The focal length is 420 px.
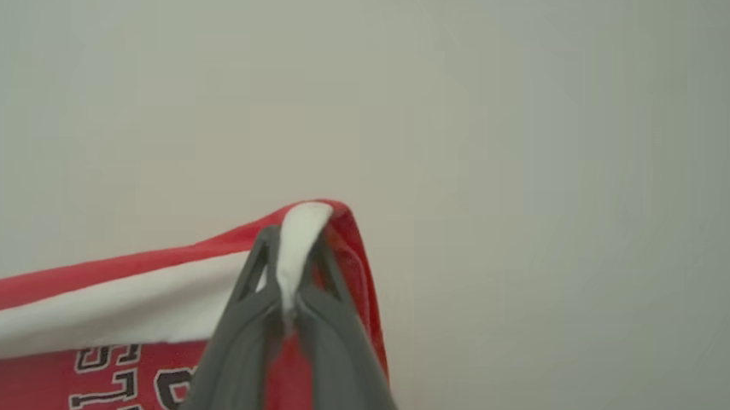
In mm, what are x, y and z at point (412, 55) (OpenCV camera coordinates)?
(32, -102, 296)

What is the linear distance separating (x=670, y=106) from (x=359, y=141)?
0.652 ft

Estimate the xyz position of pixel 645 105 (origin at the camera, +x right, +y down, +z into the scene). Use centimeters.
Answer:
(17.8, -6.4, 29.2)

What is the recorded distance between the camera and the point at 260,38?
0.969 ft

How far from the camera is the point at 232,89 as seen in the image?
296mm

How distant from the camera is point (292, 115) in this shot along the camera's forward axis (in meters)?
0.295

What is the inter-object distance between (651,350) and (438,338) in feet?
0.478

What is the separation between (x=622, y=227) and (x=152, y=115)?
34.2 cm

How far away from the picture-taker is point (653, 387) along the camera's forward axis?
30.6cm

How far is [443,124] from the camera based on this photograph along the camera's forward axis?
11.64 inches

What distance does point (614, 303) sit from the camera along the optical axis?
1.010 ft

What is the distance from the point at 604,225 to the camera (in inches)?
11.85

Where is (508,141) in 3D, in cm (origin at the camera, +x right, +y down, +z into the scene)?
(9.4, -4.2, 29.5)

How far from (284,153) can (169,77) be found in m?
0.105

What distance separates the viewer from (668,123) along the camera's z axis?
29.2 centimetres

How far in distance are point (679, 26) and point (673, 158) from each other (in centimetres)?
8.3

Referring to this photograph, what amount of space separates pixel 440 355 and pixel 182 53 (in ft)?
0.960

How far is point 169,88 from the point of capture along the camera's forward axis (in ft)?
0.973
